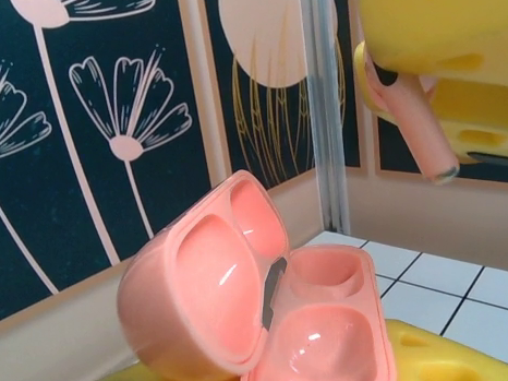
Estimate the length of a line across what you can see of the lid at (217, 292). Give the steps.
Real span ≈ 2.3 cm
Edge pixels: (166, 228), (262, 349)
Span in pixels = √((262 − 166)² + (349 − 228)²) = 154 px
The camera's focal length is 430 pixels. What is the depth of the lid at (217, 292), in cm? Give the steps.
Depth = focal length × real span ÷ span in pixels = 430 × 2.3 ÷ 154 = 6.4 cm
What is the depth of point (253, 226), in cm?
9.4
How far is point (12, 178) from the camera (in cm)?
42.6
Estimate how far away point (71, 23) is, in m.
0.45
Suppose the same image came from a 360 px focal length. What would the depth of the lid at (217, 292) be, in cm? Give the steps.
Depth = focal length × real span ÷ span in pixels = 360 × 2.3 ÷ 154 = 5.4 cm
